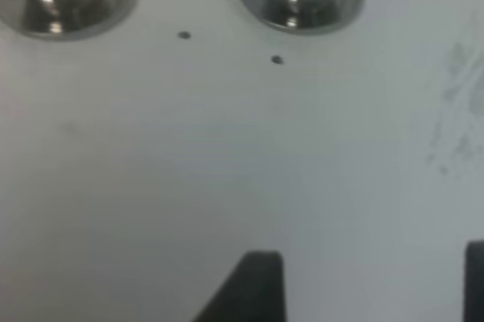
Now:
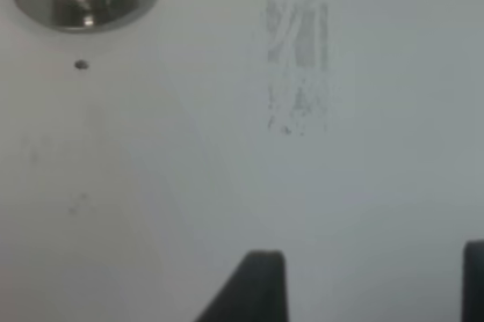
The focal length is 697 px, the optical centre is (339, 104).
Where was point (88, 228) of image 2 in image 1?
[248, 204]
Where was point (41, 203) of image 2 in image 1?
[215, 169]
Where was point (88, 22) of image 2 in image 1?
[291, 23]
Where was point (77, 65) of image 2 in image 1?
[273, 59]
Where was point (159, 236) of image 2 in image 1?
[305, 230]
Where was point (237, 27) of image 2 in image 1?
[421, 60]
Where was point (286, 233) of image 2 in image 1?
[419, 265]
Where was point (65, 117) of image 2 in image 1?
[253, 101]
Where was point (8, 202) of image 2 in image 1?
[189, 160]
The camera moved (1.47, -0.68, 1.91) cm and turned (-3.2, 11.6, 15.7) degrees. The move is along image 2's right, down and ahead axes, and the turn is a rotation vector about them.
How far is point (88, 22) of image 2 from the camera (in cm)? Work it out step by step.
Same point in image 1: (291, 23)
Lens distortion: small
Without the rotation = (291, 23) rotated by (3.2, -11.6, -15.7) degrees = (119, 16)
Shift in x = 119 − 88 = 31 px
Pixels from centre = 119 − 339 = -220 px
Depth = (focal length × move right − pixels from centre × move ahead) ÷ shift = (697 × 1.47 − (-220) × 1.91) ÷ 31 = (1024.59 − (-420.2)) ÷ 31 = 1444.79 ÷ 31 = 46.6 cm
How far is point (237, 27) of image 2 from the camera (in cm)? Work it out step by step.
Same point in image 1: (421, 60)
Lens distortion: small
Without the rotation = (421, 60) rotated by (3.2, -11.6, -15.7) degrees = (261, 20)
Shift in x = 261 − 237 = 24 px
Pixels from centre = 261 − 339 = -78 px
Depth = (focal length × move right − pixels from centre × move ahead) ÷ shift = (697 × 1.47 − (-78) × 1.91) ÷ 24 = (1024.59 − (-148.98)) ÷ 24 = 1173.57 ÷ 24 = 48.9 cm
